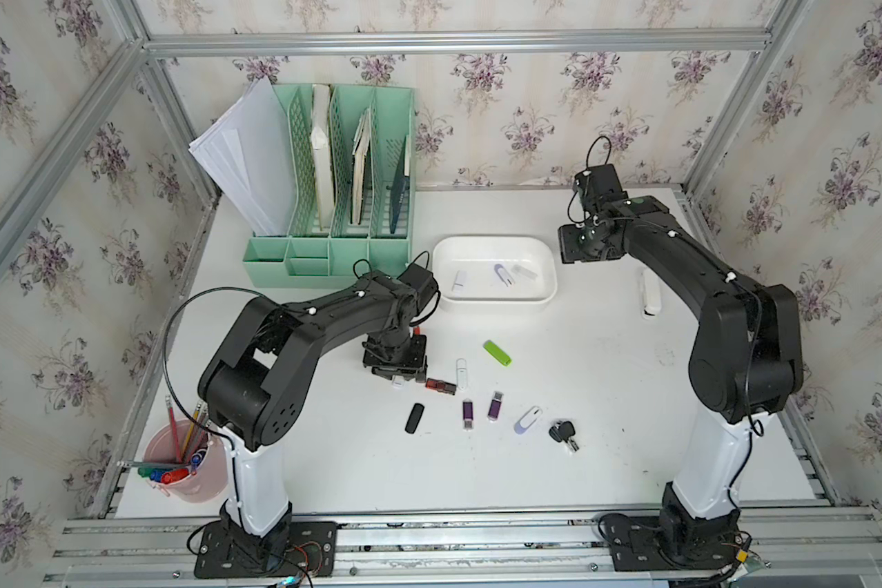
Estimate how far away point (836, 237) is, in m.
0.857
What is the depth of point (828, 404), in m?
0.872
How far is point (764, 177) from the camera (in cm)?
102.9
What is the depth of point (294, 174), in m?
1.071
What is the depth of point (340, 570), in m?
0.733
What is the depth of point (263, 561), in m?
0.659
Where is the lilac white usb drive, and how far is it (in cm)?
(524, 423), 86.7 cm
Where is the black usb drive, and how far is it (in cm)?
(415, 417), 87.4 cm
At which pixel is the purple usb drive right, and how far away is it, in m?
(494, 415), 0.880 m
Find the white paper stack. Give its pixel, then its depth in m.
(249, 152), 0.970 m
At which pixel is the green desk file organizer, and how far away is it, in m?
(350, 161), 1.014 m
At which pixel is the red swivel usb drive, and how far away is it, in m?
(439, 386), 0.907 m
